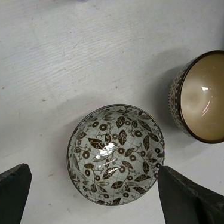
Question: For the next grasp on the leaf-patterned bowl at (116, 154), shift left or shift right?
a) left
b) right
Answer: b) right

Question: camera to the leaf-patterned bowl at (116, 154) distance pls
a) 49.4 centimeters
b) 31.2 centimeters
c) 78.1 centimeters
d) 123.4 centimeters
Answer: b) 31.2 centimeters

